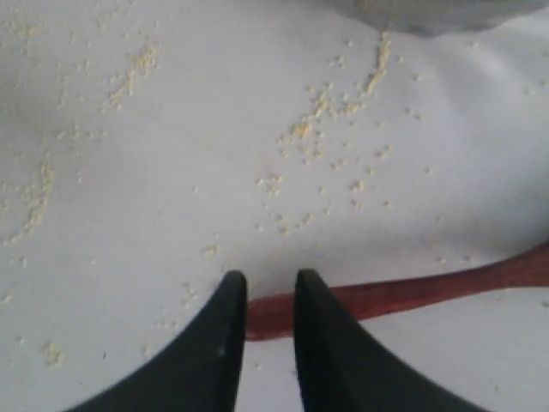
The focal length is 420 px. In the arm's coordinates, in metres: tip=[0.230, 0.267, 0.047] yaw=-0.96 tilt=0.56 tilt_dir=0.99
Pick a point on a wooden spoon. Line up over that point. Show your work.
Wooden spoon: at (366, 300)
Where the gripper would land: (298, 287)
Gap right in the picture ≈ 0.027 m
Gap up in the picture ≈ -0.005 m
Picture right, in the arm's axes = (cos(yaw), sin(yaw)) = (cos(-0.96), sin(-0.96)) = (0.574, -0.819)
Picture up, in the arm's axes = (-sin(yaw), cos(yaw)) = (0.819, 0.574)
Move = gap right · picture right + gap up · picture up = 0.027 · (0.574, -0.819) + (-0.005) · (0.819, 0.574) = (0.011, -0.025) m
Goal = tip + move = (0.230, 0.267) + (0.011, -0.025) = (0.241, 0.242) m
Length of the move = √(0.011² + (-0.025)²) = 0.027 m
Already lined up (within 0.02 m)? 0.027 ≥ 0.02, so no
